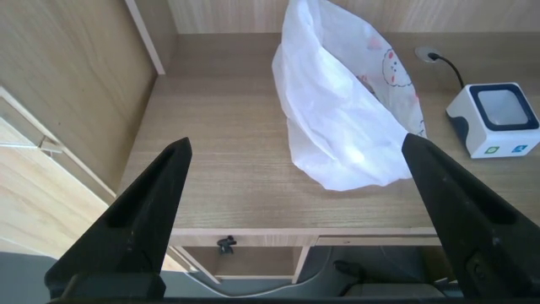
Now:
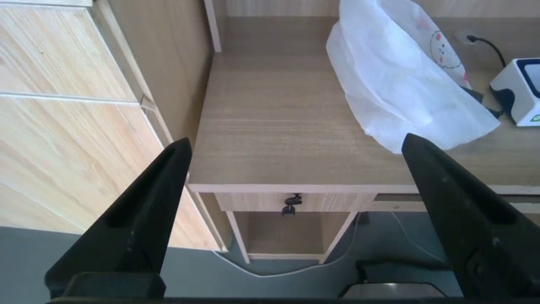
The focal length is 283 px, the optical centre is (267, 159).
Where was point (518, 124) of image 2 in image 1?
[472, 156]
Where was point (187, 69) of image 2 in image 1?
[117, 98]
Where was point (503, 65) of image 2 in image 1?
[460, 88]
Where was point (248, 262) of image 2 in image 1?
[218, 282]
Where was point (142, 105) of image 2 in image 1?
[42, 148]
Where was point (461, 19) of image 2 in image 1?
[425, 34]
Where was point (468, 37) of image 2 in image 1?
[429, 55]
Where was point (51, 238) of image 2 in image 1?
[18, 257]
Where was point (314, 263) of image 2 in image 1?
[286, 283]
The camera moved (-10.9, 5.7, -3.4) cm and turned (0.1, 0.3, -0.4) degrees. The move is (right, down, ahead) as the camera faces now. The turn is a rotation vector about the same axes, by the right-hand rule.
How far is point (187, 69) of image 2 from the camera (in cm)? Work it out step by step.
Match in image 1: (117, 98)
Lens distortion: small
Without the rotation = (117, 98) rotated by (-0.1, -0.3, 0.4) degrees = (116, 97)
Disparity in x = 116 - 187 = -71 px
Pixels from centre = 116 - 267 = -151 px
Depth = (focal length * move right - pixels from centre * move ahead) / disparity = (283 * (-10.9) - (-151) * (-3.4)) / (-71) = (-3084.7 - 513.4) / (-71) = -3598.1 / (-71) = 50.7 cm
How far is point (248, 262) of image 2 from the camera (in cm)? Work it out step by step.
Match in image 1: (218, 282)
Lens distortion: small
Without the rotation = (218, 282) rotated by (-0.1, -0.3, 0.4) degrees = (216, 282)
Disparity in x = 216 - 248 = -32 px
Pixels from centre = 216 - 267 = -51 px
Depth = (focal length * move right - pixels from centre * move ahead) / disparity = (283 * (-10.9) - (-51) * (-3.4)) / (-32) = (-3084.7 - 173.4) / (-32) = -3258.1 / (-32) = 101.8 cm
